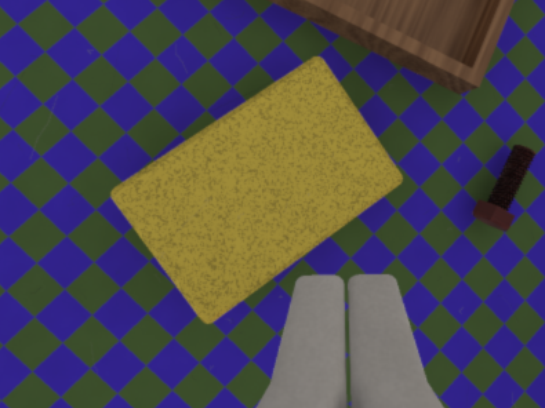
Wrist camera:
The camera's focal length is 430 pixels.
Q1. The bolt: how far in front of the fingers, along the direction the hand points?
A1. Roughly 9.6 centimeters

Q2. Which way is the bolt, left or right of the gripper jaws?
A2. Right

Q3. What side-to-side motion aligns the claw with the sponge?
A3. Left by 2.9 centimeters

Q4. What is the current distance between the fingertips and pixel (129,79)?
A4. Roughly 13.3 centimeters

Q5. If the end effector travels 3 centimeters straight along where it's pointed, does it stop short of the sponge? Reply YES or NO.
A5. YES

